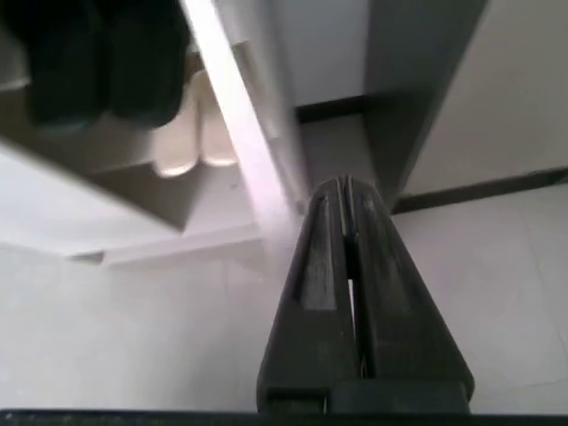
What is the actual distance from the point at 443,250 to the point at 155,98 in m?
0.781

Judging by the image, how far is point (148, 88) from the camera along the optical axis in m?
0.380

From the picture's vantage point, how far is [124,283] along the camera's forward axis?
1.038 meters

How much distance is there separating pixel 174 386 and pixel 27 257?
0.536m

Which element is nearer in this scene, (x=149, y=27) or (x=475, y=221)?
(x=149, y=27)

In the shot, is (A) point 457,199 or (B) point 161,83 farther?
(A) point 457,199

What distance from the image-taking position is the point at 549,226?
0.903m

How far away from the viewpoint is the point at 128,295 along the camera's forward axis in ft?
3.376

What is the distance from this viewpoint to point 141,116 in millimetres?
385

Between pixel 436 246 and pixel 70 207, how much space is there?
0.776 meters

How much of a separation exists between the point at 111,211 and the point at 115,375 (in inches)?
21.25

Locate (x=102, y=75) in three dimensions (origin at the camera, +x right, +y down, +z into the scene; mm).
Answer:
(-174, -133, 386)

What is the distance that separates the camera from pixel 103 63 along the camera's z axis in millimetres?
386

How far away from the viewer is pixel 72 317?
104.1 cm

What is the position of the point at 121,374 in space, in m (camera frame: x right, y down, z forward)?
(-0.398, 0.398, 0.984)

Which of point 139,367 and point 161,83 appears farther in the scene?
point 139,367

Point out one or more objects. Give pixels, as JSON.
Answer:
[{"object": "black slippers", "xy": [92, 59]}]

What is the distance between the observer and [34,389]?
101.5 centimetres
